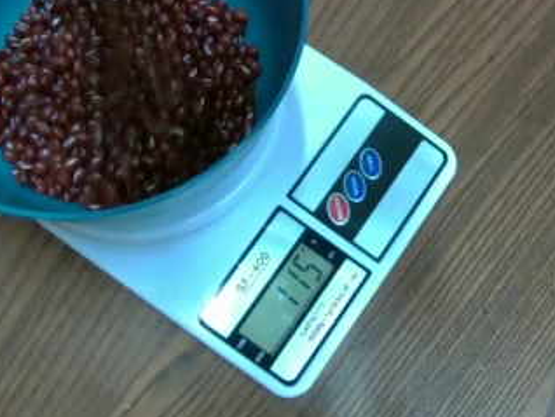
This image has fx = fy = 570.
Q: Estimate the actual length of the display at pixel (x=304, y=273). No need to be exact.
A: 2 inches.
